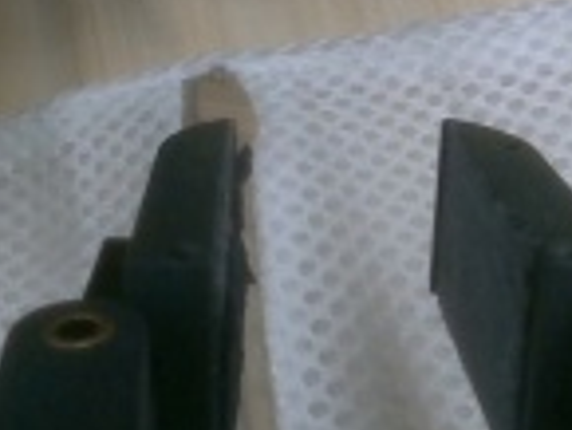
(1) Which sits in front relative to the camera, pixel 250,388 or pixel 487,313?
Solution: Pixel 487,313.
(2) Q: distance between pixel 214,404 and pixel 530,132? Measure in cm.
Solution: About 9.8 cm.
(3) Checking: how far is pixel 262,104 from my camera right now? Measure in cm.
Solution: About 16.0 cm.
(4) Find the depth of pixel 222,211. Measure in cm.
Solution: About 8.2 cm.
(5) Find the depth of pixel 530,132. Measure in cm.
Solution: About 15.4 cm.
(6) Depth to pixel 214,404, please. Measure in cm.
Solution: About 7.5 cm.
